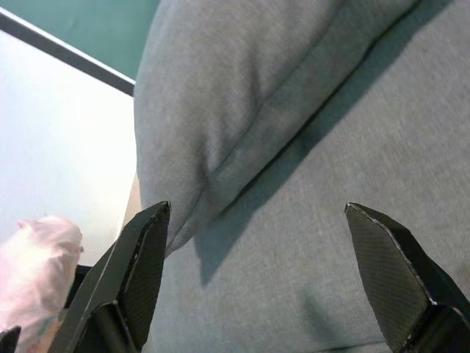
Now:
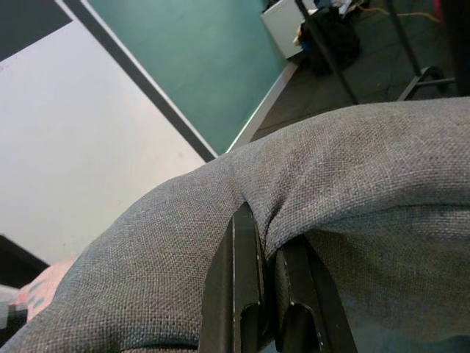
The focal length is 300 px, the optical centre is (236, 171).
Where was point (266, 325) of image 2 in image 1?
on the gripper
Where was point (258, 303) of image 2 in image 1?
on the gripper
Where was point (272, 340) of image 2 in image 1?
on the gripper
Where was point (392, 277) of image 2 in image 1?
out of view
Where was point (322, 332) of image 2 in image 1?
on the gripper
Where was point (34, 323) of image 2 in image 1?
on the gripper
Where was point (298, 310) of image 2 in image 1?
on the gripper
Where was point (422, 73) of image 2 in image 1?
out of view
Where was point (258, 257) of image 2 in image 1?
on the gripper
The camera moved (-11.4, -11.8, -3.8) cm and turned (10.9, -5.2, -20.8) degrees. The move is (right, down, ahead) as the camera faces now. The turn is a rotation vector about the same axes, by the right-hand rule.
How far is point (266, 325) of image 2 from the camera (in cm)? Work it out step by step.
Match in image 1: it moves with the camera, so can't triangulate
Depth ~ 7.2 cm
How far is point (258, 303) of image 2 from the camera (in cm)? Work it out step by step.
Match in image 1: it moves with the camera, so can't triangulate
Depth ~ 6.8 cm
